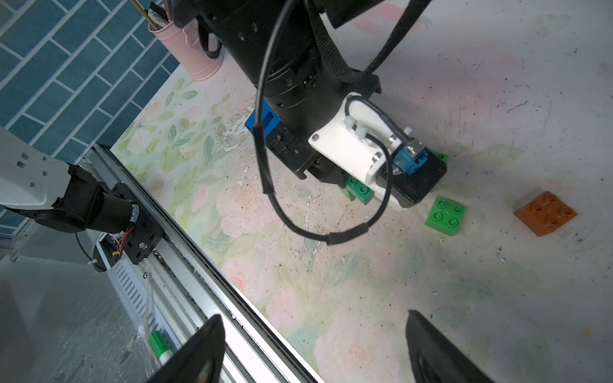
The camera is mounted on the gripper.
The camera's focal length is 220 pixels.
Input: The orange brick at pixel x=546, y=213 or the square green brick at pixel x=445, y=214 — which is the hand nearer to?
1. the square green brick
2. the orange brick
Output: 1
